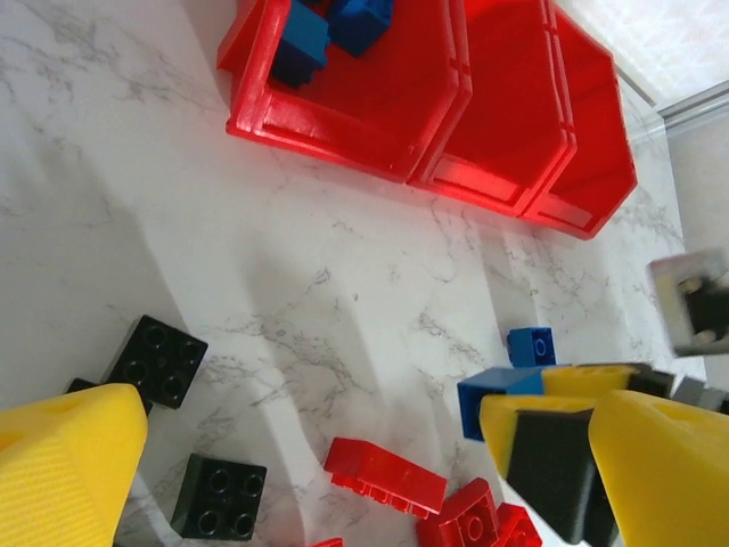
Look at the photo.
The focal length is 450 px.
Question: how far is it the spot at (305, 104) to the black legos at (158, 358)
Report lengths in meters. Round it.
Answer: Around 0.14 meters, point to point.

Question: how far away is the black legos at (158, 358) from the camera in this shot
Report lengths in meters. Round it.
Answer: About 0.19 meters.

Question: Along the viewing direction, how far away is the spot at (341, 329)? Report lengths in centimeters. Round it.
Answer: Close to 27 centimeters.

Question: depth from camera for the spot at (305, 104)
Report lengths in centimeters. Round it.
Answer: Depth: 23 centimeters.

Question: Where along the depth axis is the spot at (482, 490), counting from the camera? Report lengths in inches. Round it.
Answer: About 11 inches.

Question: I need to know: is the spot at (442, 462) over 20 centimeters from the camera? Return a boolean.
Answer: True

